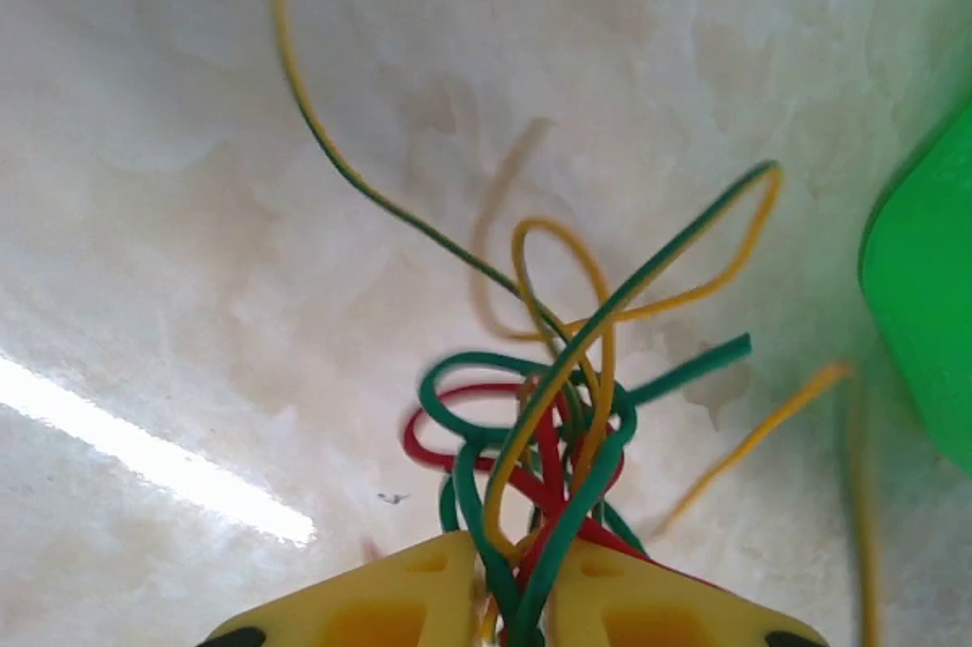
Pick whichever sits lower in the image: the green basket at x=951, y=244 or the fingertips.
the fingertips

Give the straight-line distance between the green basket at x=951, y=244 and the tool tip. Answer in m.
0.199

